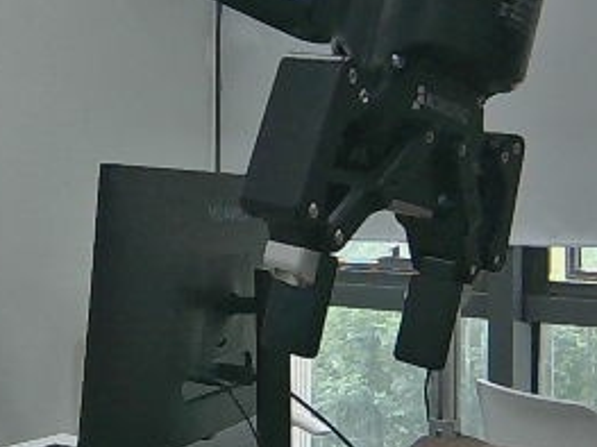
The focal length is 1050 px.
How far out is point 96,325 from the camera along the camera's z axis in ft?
3.37

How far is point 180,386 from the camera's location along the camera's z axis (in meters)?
1.19

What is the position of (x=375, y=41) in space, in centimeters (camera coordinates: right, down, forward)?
(2.8, -6.8, 40.0)

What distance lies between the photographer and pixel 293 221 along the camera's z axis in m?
0.37

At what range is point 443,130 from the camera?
41.8 centimetres

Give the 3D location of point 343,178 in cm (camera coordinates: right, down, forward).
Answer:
(1.6, -1.7, 39.5)

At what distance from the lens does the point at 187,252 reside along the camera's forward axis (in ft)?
3.88

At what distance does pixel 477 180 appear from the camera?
456 mm

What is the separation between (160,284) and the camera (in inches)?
44.52

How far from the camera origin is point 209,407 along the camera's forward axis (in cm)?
125.9

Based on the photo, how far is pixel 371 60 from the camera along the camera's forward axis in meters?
0.40

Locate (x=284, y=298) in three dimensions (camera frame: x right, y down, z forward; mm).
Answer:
(-5, 28, 393)
